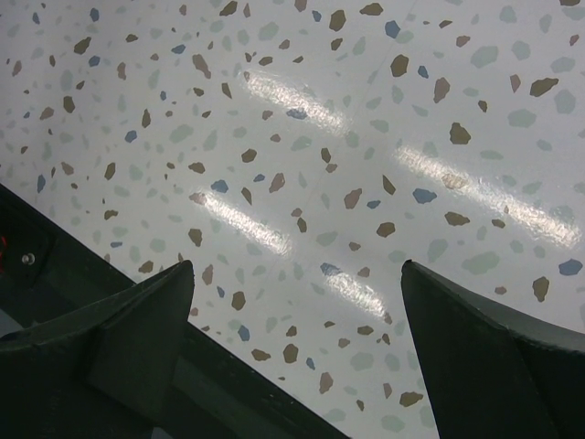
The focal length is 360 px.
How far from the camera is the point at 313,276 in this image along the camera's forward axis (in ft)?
1.078

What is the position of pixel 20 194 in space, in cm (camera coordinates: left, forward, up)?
(33.7, 42.9, 3.7)

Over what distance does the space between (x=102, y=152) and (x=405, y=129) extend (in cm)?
31.9

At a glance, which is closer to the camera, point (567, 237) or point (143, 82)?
point (567, 237)

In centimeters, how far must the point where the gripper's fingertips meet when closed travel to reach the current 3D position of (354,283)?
17.9

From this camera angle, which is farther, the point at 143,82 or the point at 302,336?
the point at 143,82

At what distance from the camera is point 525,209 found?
0.917 ft

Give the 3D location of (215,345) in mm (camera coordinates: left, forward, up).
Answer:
(84, 357, -119)

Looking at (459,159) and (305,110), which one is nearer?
(459,159)

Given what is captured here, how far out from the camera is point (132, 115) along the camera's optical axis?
0.382 metres

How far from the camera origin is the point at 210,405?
35.5 centimetres

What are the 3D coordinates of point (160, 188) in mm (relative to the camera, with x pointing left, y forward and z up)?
(145, 373, 38)

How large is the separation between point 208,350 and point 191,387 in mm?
43

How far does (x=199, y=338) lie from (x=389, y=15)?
349 mm

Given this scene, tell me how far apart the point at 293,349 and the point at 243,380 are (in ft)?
0.202

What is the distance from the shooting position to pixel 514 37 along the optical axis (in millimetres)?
279

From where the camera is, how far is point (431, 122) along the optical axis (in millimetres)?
298

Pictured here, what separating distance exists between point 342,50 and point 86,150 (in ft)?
0.978

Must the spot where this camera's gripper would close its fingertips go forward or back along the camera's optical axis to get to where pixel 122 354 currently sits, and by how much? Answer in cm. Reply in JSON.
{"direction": "back", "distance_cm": 6.0}

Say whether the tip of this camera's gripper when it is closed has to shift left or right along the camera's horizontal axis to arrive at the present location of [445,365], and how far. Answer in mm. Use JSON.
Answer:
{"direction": "right", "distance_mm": 44}

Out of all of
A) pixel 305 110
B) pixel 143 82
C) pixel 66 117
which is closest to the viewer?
pixel 305 110

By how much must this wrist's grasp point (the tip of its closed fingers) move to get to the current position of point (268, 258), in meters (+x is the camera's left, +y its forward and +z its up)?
(0.028, 0.191, -0.013)

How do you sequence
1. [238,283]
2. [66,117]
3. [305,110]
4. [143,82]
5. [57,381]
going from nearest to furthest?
[57,381] → [305,110] → [238,283] → [143,82] → [66,117]

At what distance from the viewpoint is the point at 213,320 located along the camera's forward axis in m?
0.358

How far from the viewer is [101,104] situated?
39.3 centimetres

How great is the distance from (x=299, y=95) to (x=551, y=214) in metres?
0.231

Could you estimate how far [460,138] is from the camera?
0.958ft
